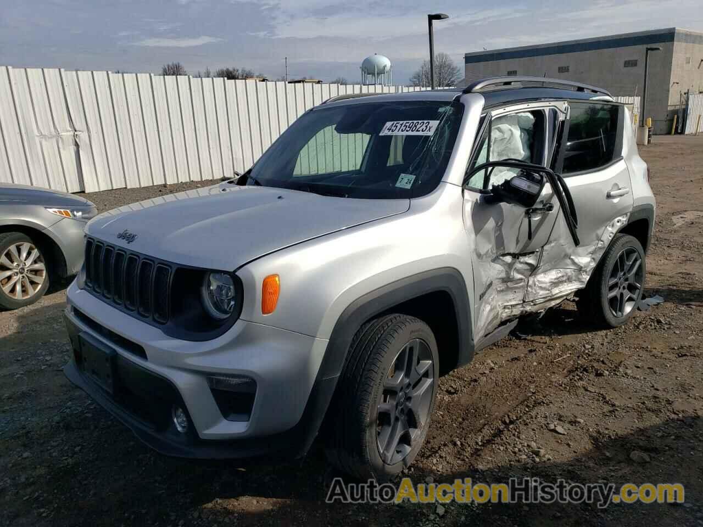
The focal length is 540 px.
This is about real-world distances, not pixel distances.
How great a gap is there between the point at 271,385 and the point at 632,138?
13.3 ft

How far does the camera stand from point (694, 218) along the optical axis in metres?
9.26

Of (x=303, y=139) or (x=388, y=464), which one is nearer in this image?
(x=388, y=464)

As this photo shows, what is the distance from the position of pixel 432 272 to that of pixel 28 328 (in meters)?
4.01

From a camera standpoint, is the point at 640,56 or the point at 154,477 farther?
the point at 640,56

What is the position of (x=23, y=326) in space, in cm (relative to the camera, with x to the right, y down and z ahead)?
(-298, 58, 494)

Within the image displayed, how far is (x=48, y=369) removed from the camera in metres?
4.09

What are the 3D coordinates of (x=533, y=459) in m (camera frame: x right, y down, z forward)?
(0.99, 1.06, 2.96)

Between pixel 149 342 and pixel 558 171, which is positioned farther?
pixel 558 171

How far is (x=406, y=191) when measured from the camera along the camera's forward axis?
295cm

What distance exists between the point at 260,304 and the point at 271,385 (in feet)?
1.07

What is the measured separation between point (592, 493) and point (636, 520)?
0.23m

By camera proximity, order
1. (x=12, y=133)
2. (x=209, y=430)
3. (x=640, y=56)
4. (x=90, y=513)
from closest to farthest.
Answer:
(x=209, y=430), (x=90, y=513), (x=12, y=133), (x=640, y=56)

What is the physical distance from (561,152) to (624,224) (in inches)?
41.3

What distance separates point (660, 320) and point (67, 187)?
33.2 feet

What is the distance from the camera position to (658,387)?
366 cm

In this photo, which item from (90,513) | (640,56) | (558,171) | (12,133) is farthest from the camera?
(640,56)

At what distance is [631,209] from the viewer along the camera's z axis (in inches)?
174

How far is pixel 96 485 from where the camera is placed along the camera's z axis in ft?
9.26

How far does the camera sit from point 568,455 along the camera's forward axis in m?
2.97

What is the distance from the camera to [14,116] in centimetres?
964

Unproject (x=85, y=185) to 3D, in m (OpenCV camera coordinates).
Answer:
(-5.21, -1.53, 10.67)

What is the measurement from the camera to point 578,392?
12.0 feet
